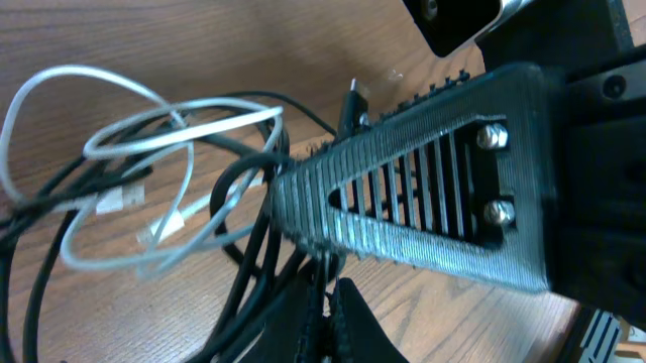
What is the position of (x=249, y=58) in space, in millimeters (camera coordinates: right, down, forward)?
(-79, -128, 339)

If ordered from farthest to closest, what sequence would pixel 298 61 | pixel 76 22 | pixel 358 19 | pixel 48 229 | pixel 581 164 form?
pixel 358 19
pixel 298 61
pixel 76 22
pixel 48 229
pixel 581 164

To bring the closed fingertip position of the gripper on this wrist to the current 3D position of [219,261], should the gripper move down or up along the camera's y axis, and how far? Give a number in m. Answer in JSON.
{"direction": "down", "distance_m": 0.033}

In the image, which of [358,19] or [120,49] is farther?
[358,19]

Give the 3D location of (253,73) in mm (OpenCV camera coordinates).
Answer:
(-74, -113, 337)

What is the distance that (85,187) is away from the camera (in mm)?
235

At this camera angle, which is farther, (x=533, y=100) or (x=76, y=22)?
(x=76, y=22)

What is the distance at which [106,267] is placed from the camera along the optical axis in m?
0.23

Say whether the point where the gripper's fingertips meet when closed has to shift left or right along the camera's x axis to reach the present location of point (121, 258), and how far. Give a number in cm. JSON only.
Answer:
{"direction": "left", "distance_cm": 15.0}

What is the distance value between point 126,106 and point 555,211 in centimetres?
30.3

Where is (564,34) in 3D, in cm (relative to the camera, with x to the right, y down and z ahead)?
(8.4, -5.2, 11.4)

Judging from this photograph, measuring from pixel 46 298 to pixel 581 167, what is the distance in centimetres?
29.9

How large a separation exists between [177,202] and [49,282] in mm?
97

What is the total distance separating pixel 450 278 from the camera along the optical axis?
0.39 metres

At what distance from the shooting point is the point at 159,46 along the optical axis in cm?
29.9

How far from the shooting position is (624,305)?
0.237 feet

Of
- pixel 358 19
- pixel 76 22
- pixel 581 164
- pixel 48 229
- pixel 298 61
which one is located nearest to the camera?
pixel 581 164

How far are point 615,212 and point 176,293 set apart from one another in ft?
0.88

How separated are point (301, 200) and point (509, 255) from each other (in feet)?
0.19

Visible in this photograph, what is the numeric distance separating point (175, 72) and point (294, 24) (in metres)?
0.15

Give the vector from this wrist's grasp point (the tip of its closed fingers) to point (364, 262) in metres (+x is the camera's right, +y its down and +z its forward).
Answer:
(0.041, 0.050, 0.245)

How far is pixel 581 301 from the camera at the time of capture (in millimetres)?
81

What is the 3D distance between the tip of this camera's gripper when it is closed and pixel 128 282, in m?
0.21

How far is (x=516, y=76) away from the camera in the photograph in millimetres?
87

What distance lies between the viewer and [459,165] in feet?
0.31

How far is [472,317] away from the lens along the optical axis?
1.281 ft
